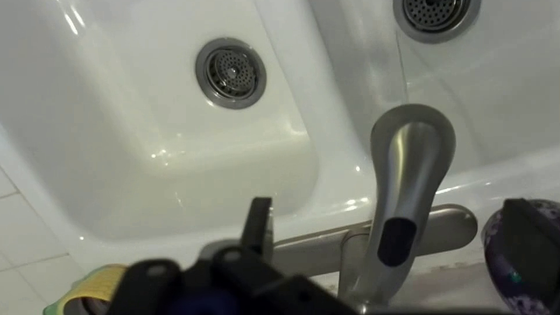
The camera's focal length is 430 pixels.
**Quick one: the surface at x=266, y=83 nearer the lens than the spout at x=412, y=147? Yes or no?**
No

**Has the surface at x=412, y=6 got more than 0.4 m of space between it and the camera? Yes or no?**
Yes

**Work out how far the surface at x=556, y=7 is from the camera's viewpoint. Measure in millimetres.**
537 mm

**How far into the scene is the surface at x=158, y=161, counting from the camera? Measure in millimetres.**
782 mm

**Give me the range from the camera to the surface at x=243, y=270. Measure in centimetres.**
11.0 cm

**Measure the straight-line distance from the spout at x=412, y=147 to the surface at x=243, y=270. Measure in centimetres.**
16.9 cm

